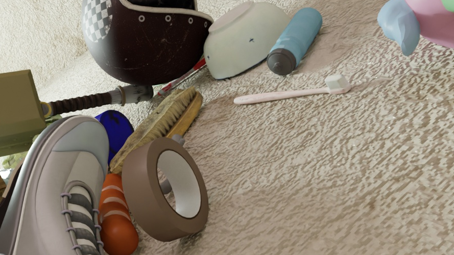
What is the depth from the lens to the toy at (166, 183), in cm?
56.8
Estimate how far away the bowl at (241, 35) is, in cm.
75.3
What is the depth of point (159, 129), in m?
0.64
